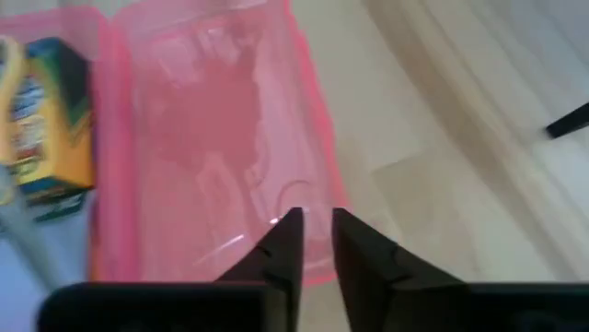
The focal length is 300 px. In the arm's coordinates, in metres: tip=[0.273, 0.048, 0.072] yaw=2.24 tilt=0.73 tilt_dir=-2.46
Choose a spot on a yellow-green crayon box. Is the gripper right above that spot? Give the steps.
Yellow-green crayon box: at (51, 120)
Going straight down, the gripper lands at: (311, 246)
Gap right in the picture ~ -0.158 m
Gap up in the picture ~ 0.069 m
Picture right, in the arm's axes = (cos(yaw), sin(yaw)) = (cos(2.24), sin(2.24)) = (-0.620, 0.784)
Picture up, in the arm's axes = (-sin(yaw), cos(yaw)) = (-0.784, -0.620)
Move = gap right * picture right + gap up * picture up = -0.158 * (-0.620, 0.784) + 0.069 * (-0.784, -0.620) = (0.044, -0.167) m
Goal = tip + move = (0.273, 0.048) + (0.044, -0.167) = (0.317, -0.119) m
Length of the move = sqrt(0.044**2 + (-0.167)**2) = 0.173 m
Lined up (within 0.02 m)? 0.173 >= 0.02, so no
